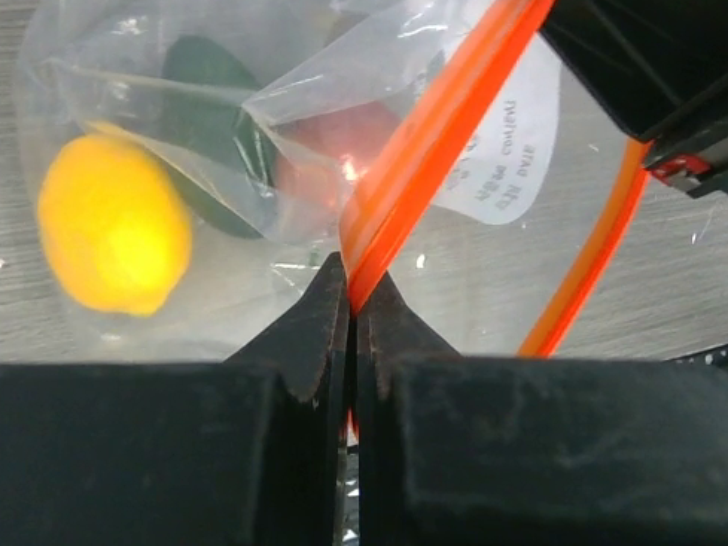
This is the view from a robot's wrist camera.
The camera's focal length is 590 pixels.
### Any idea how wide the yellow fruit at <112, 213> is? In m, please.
Looks like 0.068 m.

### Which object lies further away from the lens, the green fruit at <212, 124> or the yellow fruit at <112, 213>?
The farther one is the green fruit.

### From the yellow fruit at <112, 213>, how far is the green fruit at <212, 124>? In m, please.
Roughly 0.074 m in a straight line.

